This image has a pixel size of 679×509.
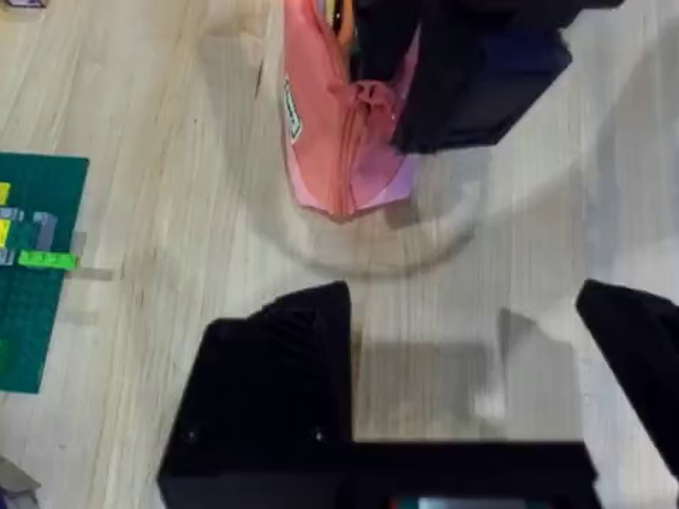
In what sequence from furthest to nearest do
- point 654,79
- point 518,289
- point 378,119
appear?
point 654,79, point 518,289, point 378,119

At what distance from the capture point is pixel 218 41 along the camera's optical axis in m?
0.385

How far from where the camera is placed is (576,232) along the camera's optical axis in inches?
13.18

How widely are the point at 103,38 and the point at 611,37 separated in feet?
1.223

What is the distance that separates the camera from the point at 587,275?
1.075 ft

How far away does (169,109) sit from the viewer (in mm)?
373

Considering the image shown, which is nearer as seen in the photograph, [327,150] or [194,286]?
[327,150]

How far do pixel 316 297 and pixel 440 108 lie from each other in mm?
83

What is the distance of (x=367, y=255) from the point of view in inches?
13.34

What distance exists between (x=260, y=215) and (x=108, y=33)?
190 millimetres

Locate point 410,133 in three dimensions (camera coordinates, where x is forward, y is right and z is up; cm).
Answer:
(20.9, 2.9, 4.9)

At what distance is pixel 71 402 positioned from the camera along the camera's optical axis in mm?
327

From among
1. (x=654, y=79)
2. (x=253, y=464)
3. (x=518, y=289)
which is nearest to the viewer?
(x=253, y=464)

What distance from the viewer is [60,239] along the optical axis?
0.352 metres

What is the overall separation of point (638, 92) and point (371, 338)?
0.253 metres

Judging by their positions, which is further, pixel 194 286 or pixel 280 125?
pixel 280 125

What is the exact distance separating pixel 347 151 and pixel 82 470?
0.250 meters

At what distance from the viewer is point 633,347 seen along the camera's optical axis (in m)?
0.168

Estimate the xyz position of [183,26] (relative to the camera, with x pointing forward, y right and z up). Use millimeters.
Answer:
(390, -117, 171)

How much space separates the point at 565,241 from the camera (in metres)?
0.334

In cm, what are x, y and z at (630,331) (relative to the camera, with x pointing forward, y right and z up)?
(17.0, 9.7, -2.6)

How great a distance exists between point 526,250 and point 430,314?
0.076m
